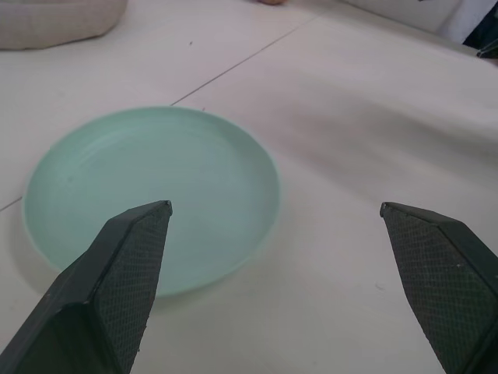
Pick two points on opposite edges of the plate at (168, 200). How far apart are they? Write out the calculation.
Actual span: about 18.6 cm
Endpoints: (36, 166), (270, 227)
Span in the image = sqrt((270 - 36)^2 + (227 - 166)^2) = 242 px
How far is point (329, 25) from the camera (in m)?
0.577
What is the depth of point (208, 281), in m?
0.199
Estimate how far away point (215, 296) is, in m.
0.201
